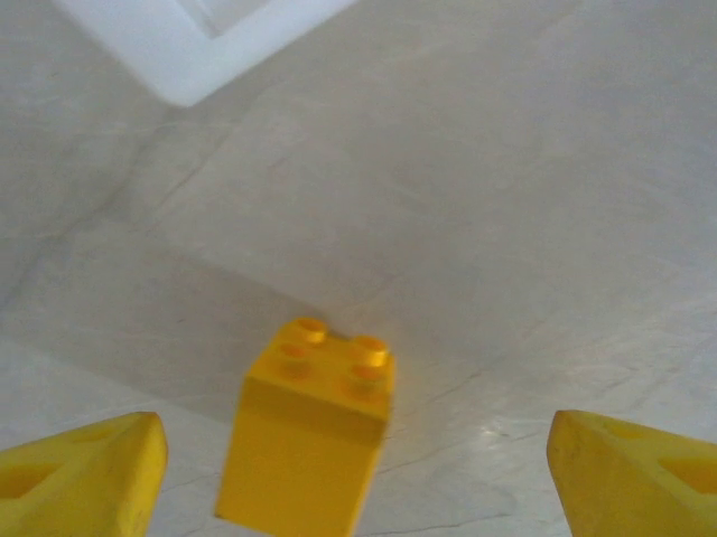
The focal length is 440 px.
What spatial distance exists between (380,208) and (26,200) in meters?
0.099

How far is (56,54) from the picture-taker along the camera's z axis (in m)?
0.112

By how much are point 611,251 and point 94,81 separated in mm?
137

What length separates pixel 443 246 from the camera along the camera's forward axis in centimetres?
11.1

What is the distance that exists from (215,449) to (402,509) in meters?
0.059

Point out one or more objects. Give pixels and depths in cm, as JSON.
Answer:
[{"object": "table", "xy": [504, 224], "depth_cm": 10.8}, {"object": "loose yellow brick", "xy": [308, 437], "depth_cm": 9.3}]

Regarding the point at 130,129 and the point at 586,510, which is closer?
the point at 586,510

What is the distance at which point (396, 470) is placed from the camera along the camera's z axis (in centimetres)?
12.8

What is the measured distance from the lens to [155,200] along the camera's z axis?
0.386 feet

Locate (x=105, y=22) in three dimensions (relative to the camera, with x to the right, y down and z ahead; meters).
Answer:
(-0.038, -0.038, 0.066)

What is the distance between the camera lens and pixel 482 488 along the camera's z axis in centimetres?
12.6

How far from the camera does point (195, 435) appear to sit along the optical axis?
133mm

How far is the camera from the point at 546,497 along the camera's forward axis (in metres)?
0.124

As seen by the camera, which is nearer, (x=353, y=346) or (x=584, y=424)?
(x=584, y=424)

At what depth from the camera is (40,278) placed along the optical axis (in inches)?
5.01

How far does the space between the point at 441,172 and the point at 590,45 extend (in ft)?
0.139

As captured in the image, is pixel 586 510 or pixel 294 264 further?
pixel 294 264

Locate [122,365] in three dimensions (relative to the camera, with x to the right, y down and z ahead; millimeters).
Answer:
(-69, 29, 131)
